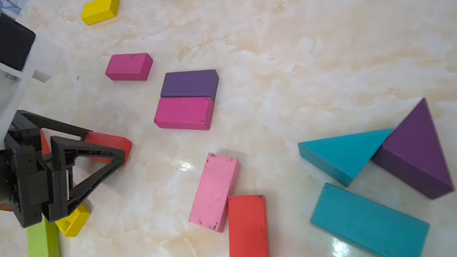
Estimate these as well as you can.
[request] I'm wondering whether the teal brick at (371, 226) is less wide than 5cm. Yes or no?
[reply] yes
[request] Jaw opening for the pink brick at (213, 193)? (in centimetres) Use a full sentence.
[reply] The width across the pink brick at (213, 193) works out to 2.9cm.
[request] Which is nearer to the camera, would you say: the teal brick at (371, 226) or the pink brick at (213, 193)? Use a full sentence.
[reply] Looking at the teal brick at (371, 226) and the pink brick at (213, 193), the camera sits closer to the teal brick.
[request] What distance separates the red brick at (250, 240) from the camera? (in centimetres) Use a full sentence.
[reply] In camera coordinates, the red brick at (250, 240) has a depth of 18.6cm.
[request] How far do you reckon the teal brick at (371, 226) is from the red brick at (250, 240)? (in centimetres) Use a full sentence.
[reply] The vector from the teal brick at (371, 226) to the red brick at (250, 240) has a length of 8.0cm.
